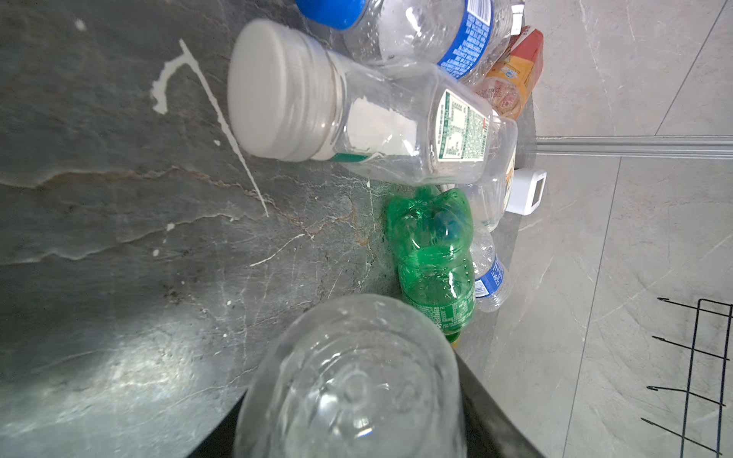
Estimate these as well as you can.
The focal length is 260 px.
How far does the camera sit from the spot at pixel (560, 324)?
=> 63.3cm
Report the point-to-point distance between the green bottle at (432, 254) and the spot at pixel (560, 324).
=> 67.2cm
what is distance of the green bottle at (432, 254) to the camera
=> 17.3cm
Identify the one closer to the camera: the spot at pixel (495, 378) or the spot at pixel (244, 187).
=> the spot at pixel (244, 187)
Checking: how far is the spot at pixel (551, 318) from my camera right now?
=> 64.6cm
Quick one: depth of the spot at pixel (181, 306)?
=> 10.3cm
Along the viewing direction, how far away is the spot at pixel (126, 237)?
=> 8.7cm
